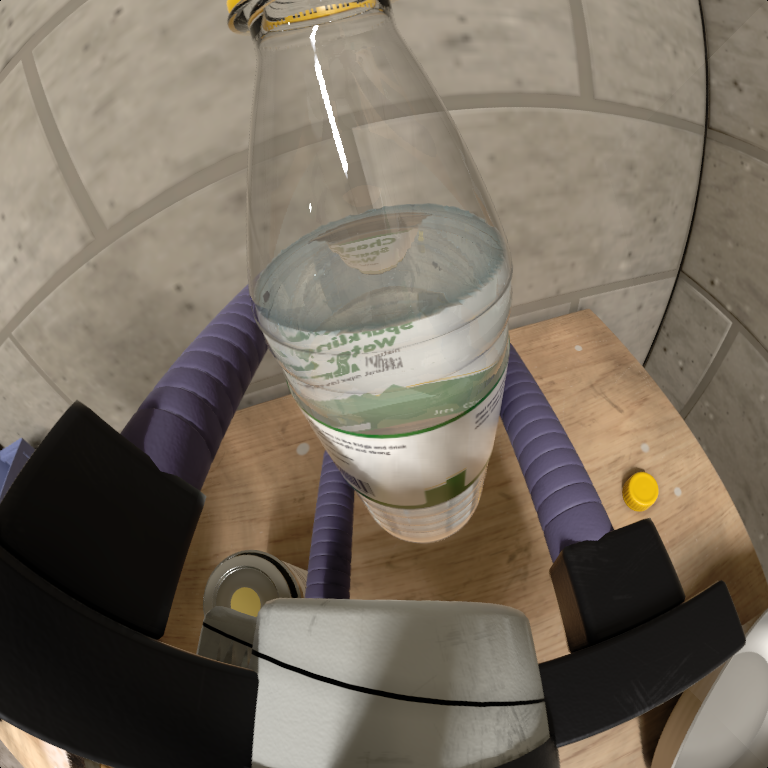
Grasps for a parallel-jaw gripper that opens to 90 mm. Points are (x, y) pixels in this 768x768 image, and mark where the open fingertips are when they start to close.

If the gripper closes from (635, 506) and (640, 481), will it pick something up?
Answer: No

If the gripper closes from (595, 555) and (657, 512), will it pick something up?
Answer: No

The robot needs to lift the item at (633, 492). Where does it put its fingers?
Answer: [[620, 470], [655, 516]]

